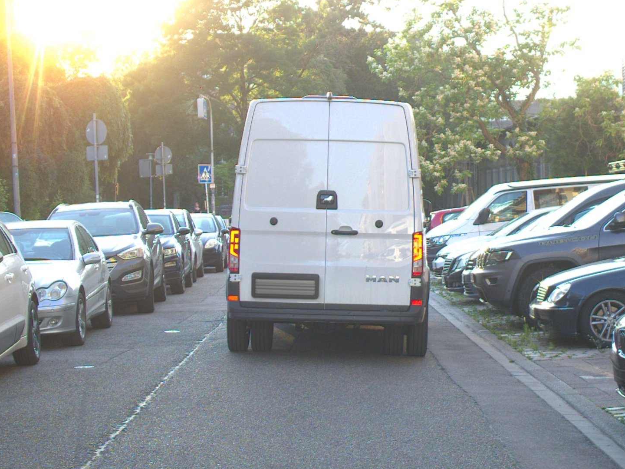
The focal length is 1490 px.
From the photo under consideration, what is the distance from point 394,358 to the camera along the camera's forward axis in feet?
49.5

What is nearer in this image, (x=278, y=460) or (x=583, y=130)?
(x=278, y=460)

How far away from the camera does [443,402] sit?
454 inches

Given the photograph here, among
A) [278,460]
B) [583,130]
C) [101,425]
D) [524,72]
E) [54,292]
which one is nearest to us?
[278,460]

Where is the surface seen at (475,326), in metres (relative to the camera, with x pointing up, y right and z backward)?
(-1.22, 2.17, -19.81)

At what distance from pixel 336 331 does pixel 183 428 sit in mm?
5095

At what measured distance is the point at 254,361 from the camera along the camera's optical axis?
14.6m

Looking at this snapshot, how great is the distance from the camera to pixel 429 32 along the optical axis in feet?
205

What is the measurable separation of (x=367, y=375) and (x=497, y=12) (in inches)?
2067

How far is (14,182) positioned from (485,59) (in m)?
30.3

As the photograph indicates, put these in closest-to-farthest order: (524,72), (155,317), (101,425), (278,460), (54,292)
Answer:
(278,460), (101,425), (54,292), (155,317), (524,72)

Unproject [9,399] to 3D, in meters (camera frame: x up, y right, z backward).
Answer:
(-1.32, -2.44, -12.04)

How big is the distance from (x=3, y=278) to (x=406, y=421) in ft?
12.9

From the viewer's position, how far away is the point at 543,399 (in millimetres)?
12025

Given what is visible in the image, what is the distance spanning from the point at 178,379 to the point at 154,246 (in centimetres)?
883

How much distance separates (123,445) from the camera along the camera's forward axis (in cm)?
949

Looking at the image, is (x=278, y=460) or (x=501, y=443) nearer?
(x=278, y=460)

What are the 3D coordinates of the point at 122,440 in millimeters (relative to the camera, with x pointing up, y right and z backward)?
(-1335, -1243, -9750)

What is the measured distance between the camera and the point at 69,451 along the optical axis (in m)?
9.18

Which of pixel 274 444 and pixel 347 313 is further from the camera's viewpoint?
pixel 347 313

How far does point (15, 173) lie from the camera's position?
42.6 metres

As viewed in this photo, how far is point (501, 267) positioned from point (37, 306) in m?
6.67

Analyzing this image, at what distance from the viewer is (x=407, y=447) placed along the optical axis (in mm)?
9416
